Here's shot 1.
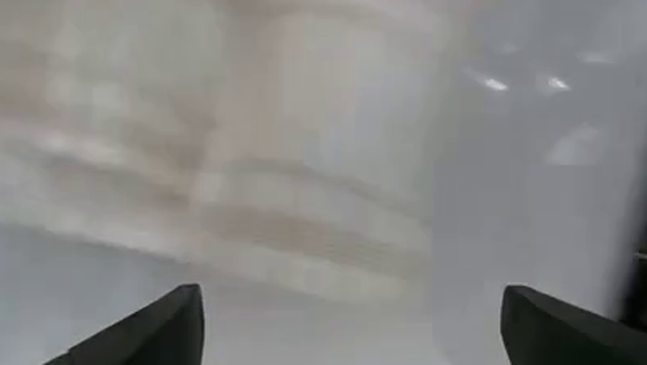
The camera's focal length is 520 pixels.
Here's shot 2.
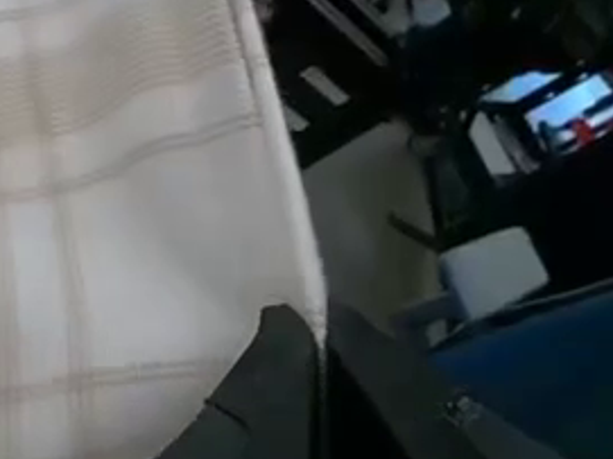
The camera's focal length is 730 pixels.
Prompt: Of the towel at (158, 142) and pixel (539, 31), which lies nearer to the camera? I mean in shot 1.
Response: The towel at (158, 142) is closer to the camera.

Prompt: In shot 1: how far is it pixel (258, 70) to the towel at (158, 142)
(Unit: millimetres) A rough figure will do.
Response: They're about 40 millimetres apart.

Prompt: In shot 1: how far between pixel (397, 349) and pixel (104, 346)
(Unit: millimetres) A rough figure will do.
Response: It comes to 150 millimetres.

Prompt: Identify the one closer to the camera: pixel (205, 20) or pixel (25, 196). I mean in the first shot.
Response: Pixel (25, 196), it seems.

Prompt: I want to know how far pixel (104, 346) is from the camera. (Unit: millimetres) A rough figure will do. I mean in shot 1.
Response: Roughly 75 millimetres from the viewpoint.

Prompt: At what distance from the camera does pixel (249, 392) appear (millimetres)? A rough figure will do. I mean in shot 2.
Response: Around 75 millimetres.

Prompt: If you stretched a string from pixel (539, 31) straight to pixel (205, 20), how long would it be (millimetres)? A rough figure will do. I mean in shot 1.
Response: Roughly 149 millimetres in a straight line.

